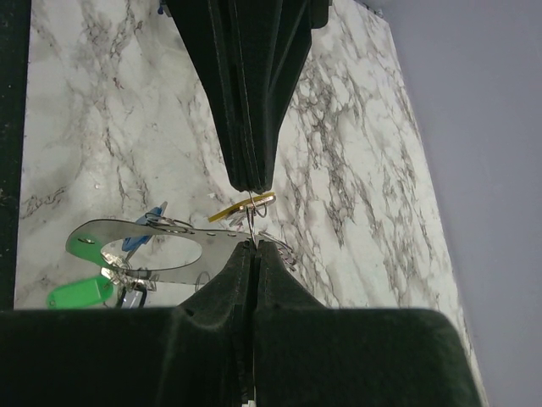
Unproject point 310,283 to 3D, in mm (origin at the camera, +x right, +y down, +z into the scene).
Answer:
(47, 100, 429)

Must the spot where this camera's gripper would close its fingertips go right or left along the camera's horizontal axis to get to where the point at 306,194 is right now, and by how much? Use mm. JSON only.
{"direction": "right", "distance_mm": 52}

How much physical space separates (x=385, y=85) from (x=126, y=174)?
1.930 feet

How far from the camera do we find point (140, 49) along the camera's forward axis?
0.372 metres

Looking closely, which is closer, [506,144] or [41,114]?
[41,114]

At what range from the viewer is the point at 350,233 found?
50.4cm

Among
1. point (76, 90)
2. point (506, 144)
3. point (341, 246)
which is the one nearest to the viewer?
point (76, 90)

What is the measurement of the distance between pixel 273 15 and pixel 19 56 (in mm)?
311

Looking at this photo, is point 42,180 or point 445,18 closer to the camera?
point 42,180

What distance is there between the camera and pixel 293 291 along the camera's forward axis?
0.087 meters

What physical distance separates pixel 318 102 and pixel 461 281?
1.522 feet

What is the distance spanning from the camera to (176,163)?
14.22 inches

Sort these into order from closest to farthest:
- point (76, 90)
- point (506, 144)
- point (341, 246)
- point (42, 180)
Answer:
point (42, 180)
point (76, 90)
point (341, 246)
point (506, 144)

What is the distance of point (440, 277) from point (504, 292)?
0.112 meters

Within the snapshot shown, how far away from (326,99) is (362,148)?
0.108 m

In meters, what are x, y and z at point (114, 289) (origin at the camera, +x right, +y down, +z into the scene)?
(-0.140, 0.074, 0.291)

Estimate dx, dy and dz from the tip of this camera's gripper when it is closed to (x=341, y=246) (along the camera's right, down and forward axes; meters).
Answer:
(0.105, 0.039, 0.335)

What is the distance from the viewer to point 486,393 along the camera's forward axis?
62.2cm

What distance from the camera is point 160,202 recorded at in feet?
1.112

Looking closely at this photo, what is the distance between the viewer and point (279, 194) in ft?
1.438

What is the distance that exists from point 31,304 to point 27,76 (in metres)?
0.201

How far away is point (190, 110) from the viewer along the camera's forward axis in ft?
1.281

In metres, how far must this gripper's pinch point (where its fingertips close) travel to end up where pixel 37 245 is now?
0.221

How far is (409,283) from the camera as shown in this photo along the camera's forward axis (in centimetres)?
56.1

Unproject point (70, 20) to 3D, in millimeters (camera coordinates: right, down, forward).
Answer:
(-207, -188, 334)

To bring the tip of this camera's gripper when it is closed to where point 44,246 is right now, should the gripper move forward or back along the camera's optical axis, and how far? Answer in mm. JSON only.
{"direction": "forward", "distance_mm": 121}

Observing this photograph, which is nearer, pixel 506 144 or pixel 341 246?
pixel 341 246
